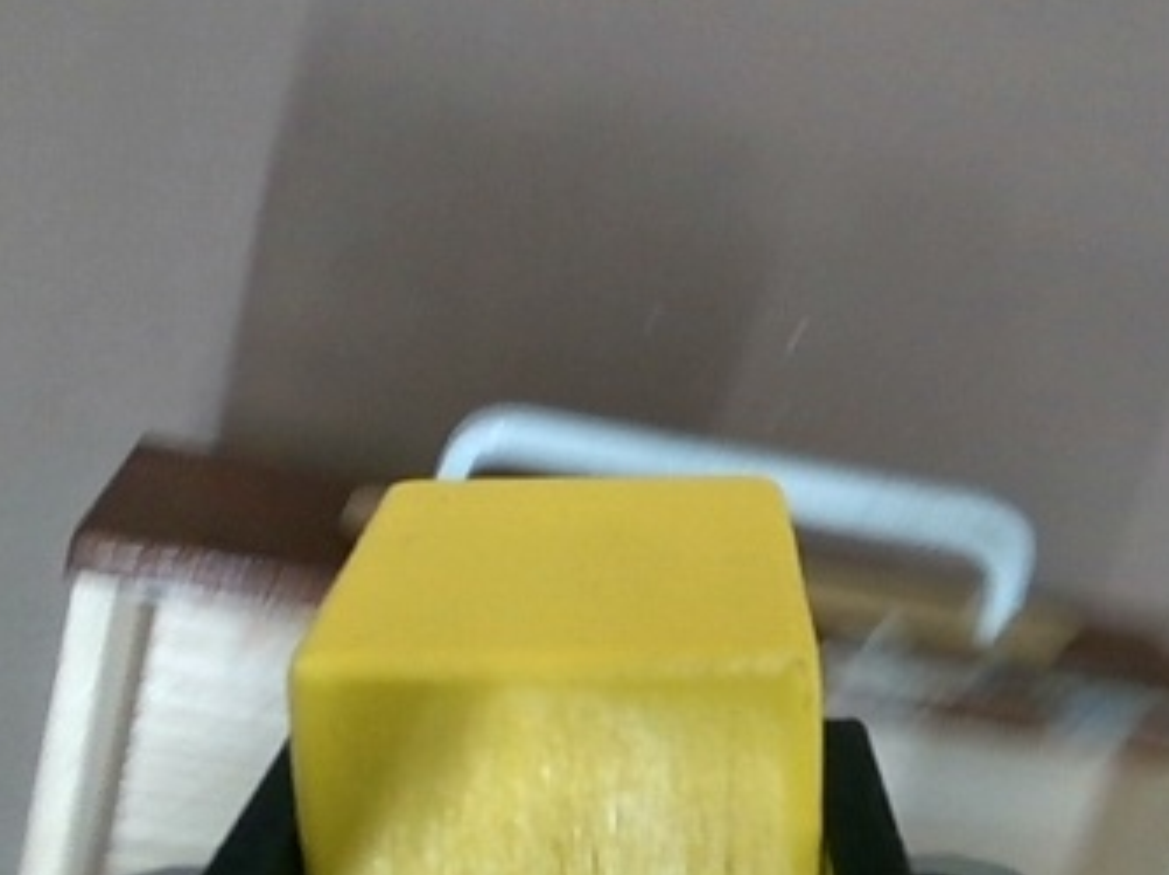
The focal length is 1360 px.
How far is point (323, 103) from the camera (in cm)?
45.3
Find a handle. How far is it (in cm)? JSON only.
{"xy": [834, 498], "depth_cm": 36.4}
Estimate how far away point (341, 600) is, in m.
0.136
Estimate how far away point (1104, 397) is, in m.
0.527
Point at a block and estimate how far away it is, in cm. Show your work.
Position in the image: (554, 673)
Edges: (300, 800), (818, 791)
Size in pixels = √((818 - 300)² + (800 - 791)²) = 518 px
Physical size ≈ 4.8 cm
Distance from the camera = focal length · physical size / size in pixels = 1360 · 4.8 / 518 = 12.6 cm
